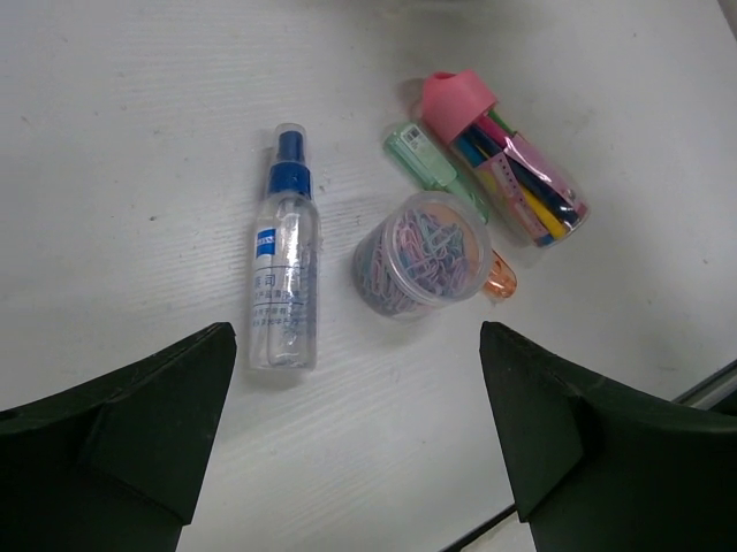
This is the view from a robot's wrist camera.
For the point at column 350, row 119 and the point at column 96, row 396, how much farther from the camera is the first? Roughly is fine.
About 0.20 metres.

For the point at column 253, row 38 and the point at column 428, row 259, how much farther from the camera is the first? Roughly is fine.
About 0.04 metres.

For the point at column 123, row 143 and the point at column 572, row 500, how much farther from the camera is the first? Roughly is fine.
About 0.15 metres.

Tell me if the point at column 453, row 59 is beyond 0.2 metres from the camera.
Yes.

